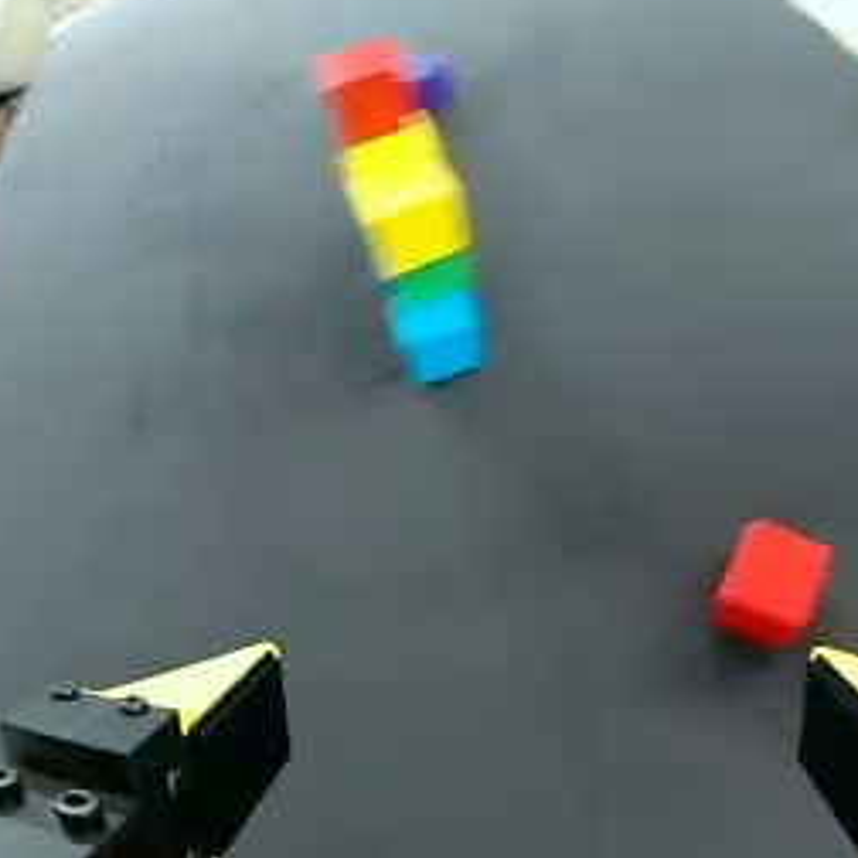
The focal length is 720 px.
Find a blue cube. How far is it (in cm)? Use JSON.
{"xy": [434, 328], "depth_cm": 29.2}
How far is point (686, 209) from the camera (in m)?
0.365
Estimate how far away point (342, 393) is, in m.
0.315
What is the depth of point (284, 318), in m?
0.342
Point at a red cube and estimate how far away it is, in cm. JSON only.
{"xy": [774, 570], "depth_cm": 22.8}
